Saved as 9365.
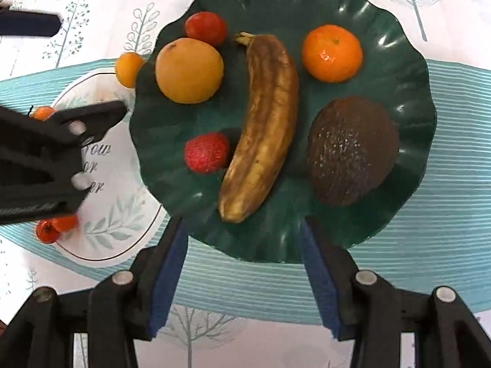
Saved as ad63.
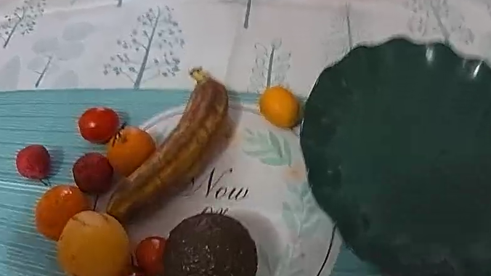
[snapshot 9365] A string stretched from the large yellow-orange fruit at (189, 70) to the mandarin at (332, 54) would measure 10.3 cm.
